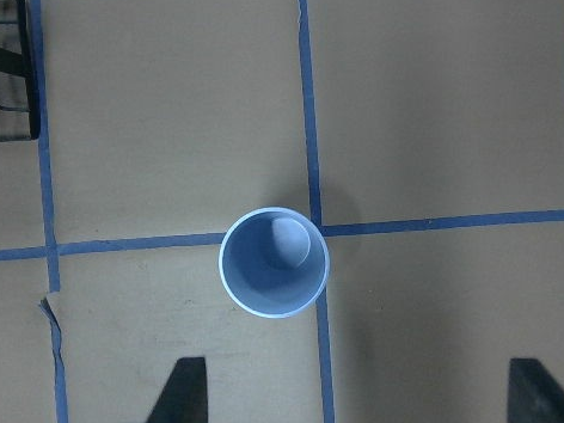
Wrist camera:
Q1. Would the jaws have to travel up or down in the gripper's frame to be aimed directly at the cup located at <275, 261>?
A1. down

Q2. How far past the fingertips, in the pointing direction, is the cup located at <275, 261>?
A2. approximately 333 mm

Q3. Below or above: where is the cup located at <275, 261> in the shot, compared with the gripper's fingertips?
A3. above

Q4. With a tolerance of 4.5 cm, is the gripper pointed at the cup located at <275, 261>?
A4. no

